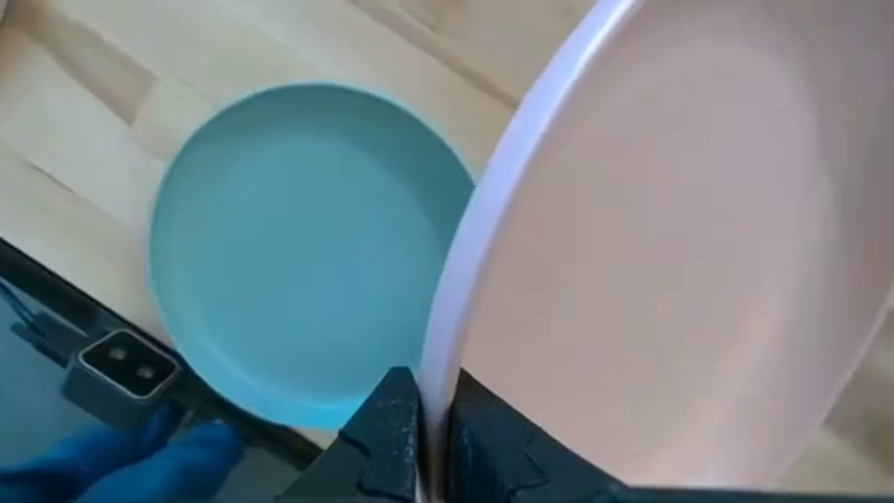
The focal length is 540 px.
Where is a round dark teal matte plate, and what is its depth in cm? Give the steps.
Location: (316, 191)
Endpoints: (246, 409), (348, 88)
Size in pixels = √((348 - 246)² + (409 - 88)²) = 337 px
Real size ≈ 18.6 cm
Distance = focal length × real size / size in pixels = 540 × 18.6 / 337 = 29.8 cm
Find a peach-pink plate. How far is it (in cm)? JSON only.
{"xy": [660, 305], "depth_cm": 14.9}
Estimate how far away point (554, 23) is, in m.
0.262
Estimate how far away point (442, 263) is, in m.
0.295
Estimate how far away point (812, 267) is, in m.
0.171
